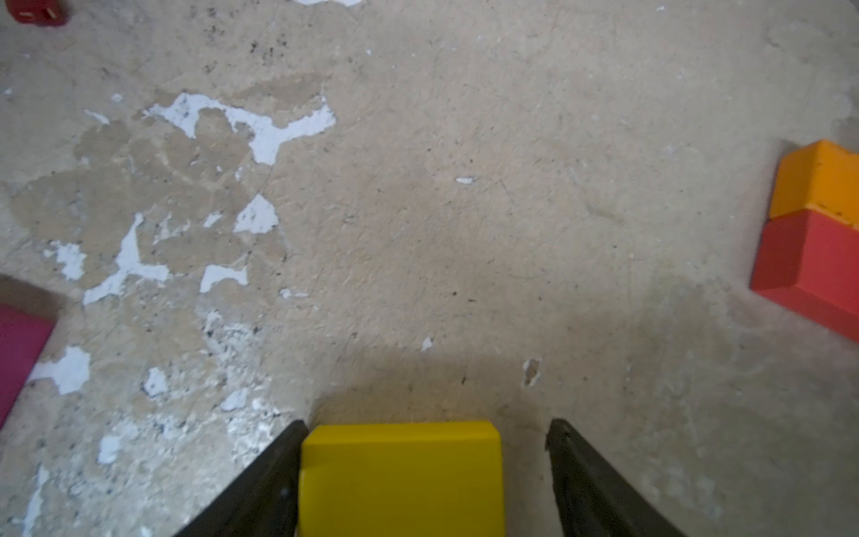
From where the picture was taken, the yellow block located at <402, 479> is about 8.0 cm away.
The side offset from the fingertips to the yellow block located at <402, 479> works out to 0.6 cm to the left.
